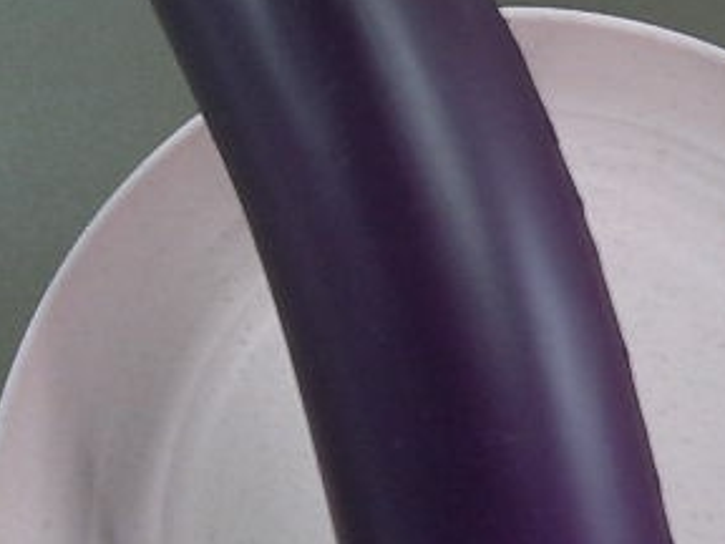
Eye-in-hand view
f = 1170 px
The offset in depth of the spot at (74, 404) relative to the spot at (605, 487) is 7 in.
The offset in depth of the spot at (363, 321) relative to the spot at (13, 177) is -9 in.
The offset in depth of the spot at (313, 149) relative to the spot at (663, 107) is -6 in.
